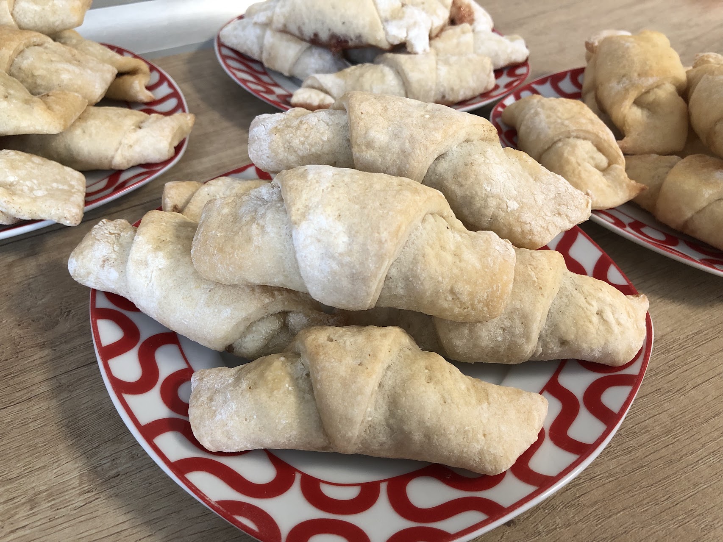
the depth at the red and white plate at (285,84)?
42.8 centimetres
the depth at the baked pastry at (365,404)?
21.6 centimetres
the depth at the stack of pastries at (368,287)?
21.8 centimetres
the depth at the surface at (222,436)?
22.0 centimetres
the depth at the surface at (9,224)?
30.1 centimetres
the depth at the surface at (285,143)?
26.4 centimetres
